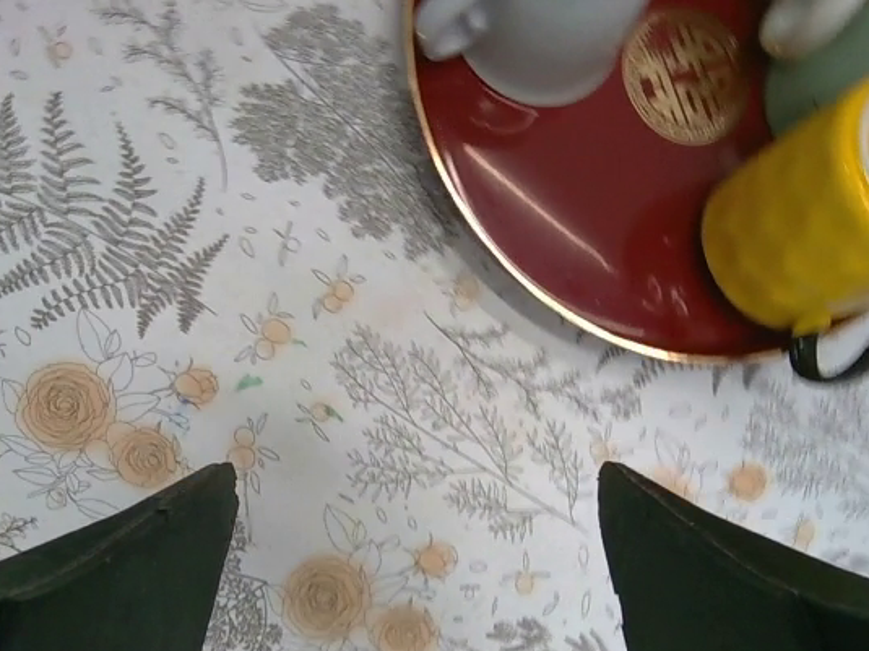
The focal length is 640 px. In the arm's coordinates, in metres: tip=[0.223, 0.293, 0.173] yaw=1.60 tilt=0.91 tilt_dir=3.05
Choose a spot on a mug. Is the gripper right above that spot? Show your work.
Mug: pixel (544, 52)
Spot straight below the gripper: (370, 447)
Gap right in the image ≈ 0.073 m
Gap up in the image ≈ 0.174 m
Image right, in the arm's axes = (cos(yaw), sin(yaw)) = (cos(1.60), sin(1.60)) = (-0.029, 1.000)
Image up, in the arm's axes = (-sin(yaw), cos(yaw)) = (-1.000, -0.029)
Move = gap right · image right + gap up · image up = 0.073 · (-0.029, 1.000) + 0.174 · (-1.000, -0.029) = (-0.176, 0.068) m
Goal = tip + move = (0.223, 0.293) + (-0.176, 0.068) = (0.047, 0.361) m
Distance to move = √((-0.176)² + 0.068²) = 0.189 m
Lined up (within 0.02 m)? 0.189 ≥ 0.02, so no
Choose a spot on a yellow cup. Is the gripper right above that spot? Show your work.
Yellow cup: pixel (822, 228)
Spot straight below the gripper: (370, 447)
Gap right in the image ≈ 0.177 m
Gap up in the image ≈ 0.091 m
Image right, in the arm's axes = (cos(yaw), sin(yaw)) = (cos(1.60), sin(1.60)) = (-0.029, 1.000)
Image up, in the arm's axes = (-sin(yaw), cos(yaw)) = (-1.000, -0.029)
Move = gap right · image right + gap up · image up = 0.177 · (-0.029, 1.000) + 0.091 · (-1.000, -0.029) = (-0.096, 0.174) m
Goal = tip + move = (0.223, 0.293) + (-0.096, 0.174) = (0.127, 0.467) m
Distance to move = √((-0.096)² + 0.174²) = 0.199 m
Lined up (within 0.02 m)? 0.199 ≥ 0.02, so no
